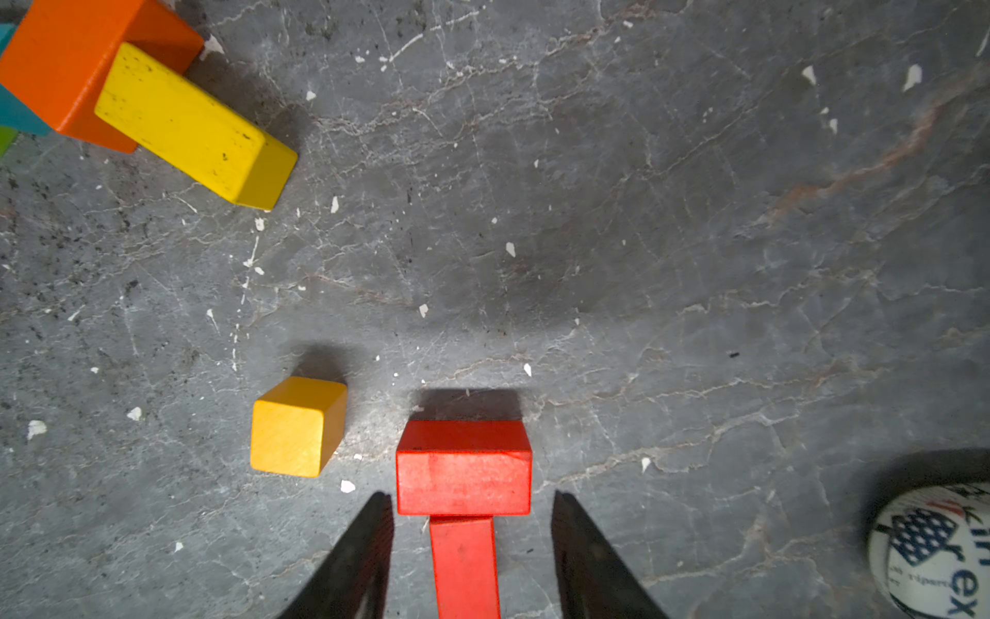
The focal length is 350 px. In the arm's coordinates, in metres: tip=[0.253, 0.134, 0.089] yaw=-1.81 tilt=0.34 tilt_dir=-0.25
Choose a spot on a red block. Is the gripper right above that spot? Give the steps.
Red block: pixel (462, 462)
Spot straight below the gripper: (482, 395)
Offset right in the picture ≈ -0.008 m
Offset up in the picture ≈ -0.018 m
Picture right, in the arm's axes = (cos(yaw), sin(yaw)) = (cos(-1.81), sin(-1.81)) = (-0.237, -0.972)
Picture up, in the arm's axes = (-sin(yaw), cos(yaw)) = (0.972, -0.237)
Move = offset right × picture right + offset up × picture up = -0.008 × (-0.237, -0.972) + (-0.018) × (0.972, -0.237) = (-0.016, 0.012) m
Goal = tip + move = (0.253, 0.134) + (-0.016, 0.012) = (0.237, 0.146) m
Length of the move = √((-0.016)² + 0.012²) = 0.02000 m
Lined up (within 0.02 m)? 0.02000 ≥ 0.02, so no
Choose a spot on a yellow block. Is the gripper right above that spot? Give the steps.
Yellow block: pixel (149, 104)
Spot straight below the gripper: (482, 395)
Offset right in the picture ≈ -0.124 m
Offset up in the picture ≈ 0.116 m
Picture right, in the arm's axes = (cos(yaw), sin(yaw)) = (cos(-1.81), sin(-1.81)) = (-0.237, -0.972)
Picture up, in the arm's axes = (-sin(yaw), cos(yaw)) = (0.972, -0.237)
Move = offset right × picture right + offset up × picture up = -0.124 × (-0.237, -0.972) + 0.116 × (0.972, -0.237) = (0.142, 0.093) m
Goal = tip + move = (0.253, 0.134) + (0.142, 0.093) = (0.395, 0.227) m
Length of the move = √(0.142² + 0.093²) = 0.170 m
Lined up (within 0.02 m)? 0.170 ≥ 0.02, so no
